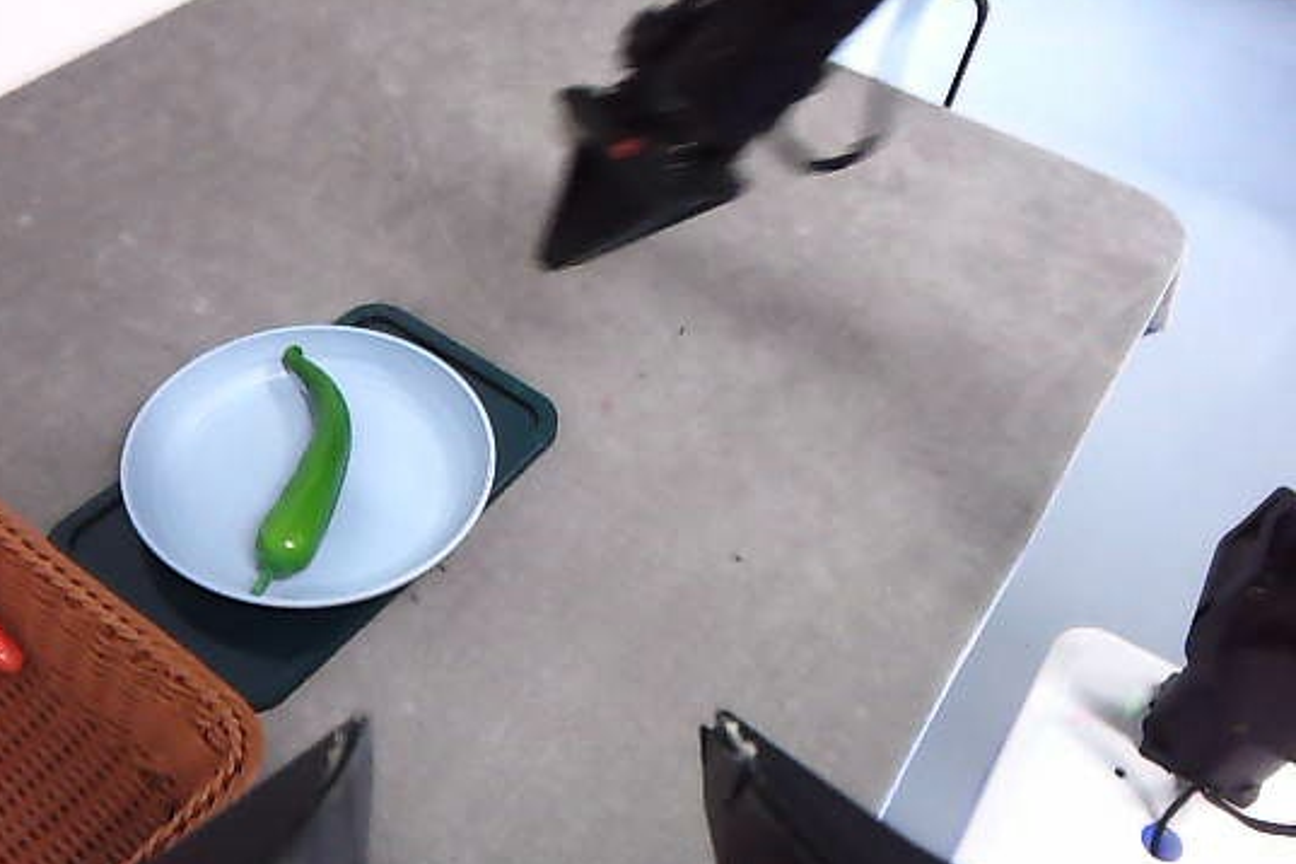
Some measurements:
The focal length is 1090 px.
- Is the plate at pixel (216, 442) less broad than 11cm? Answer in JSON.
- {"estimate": false}
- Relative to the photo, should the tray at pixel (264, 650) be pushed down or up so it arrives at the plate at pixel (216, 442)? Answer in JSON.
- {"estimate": "up"}
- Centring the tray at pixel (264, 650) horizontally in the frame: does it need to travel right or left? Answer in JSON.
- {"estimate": "right"}
